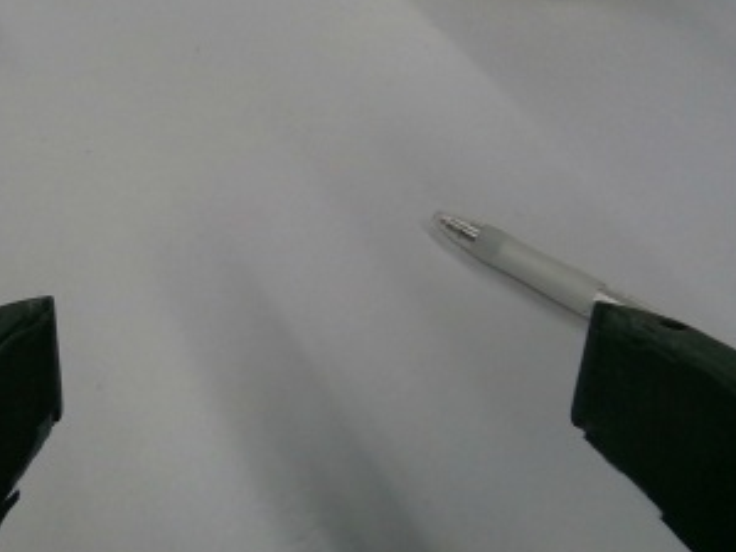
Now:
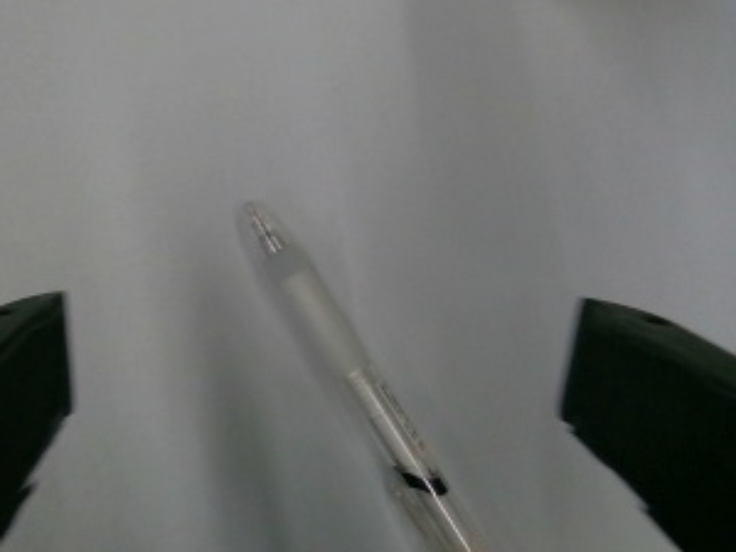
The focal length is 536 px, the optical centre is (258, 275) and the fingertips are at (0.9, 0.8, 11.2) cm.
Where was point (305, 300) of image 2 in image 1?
[520, 258]
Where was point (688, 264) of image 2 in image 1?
out of view
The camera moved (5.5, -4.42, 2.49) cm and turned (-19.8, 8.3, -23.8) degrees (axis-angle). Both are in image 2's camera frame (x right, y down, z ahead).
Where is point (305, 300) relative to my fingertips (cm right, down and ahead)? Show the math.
Match in image 1: (520, 258)
Lens distortion: small
Corrected for the turn = (520, 258) rotated by (19.8, -8.3, 23.8) degrees = (461, 168)
Disparity in x = 461 - 305 = 156 px
Pixels from centre = 461 - 258 = 203 px
Depth = (focal length × move right - pixels from centre × move ahead) / disparity = (536 × 5.5 - 203 × 2.49) / 156 = (2948 - 505.47) / 156 = 2442.53 / 156 = 15.7 cm
Right of the camera = (x - centre x) × depth / focal length = (305 - 258) × 15.7 / 536 = 1.4 cm
Down from the camera = (y - centre y) × depth / focal length = (300 - 275) × 15.7 / 536 = 0.7 cm
From the fingertips = (right, down, depth) - fingertips = (1.4, 0.7, 15.7) - (0.9, 0.8, 11.2) = (0.5, -0.1, 4.5) cm
Would closing now pinch that exact spot? no
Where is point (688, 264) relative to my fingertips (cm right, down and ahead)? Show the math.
Match in image 1: out of view, so can't triangulate
Estimated depth ≈ 16.1 cm
Right of the camera = (x - centre x) × depth / focal length = (688 - 258) × 16.1 / 536 = 12.9 cm
Down from the camera = (y - centre y) × depth / focal length = (264 - 275) × 16.1 / 536 = -0.3 cm
From the fingertips = (right, down, depth) - fingertips = (12.9, -0.3, 16.1) - (0.9, 0.8, 11.2) = (12.0, -1.1, 4.9) cm
Would closing now pinch that exact spot? no
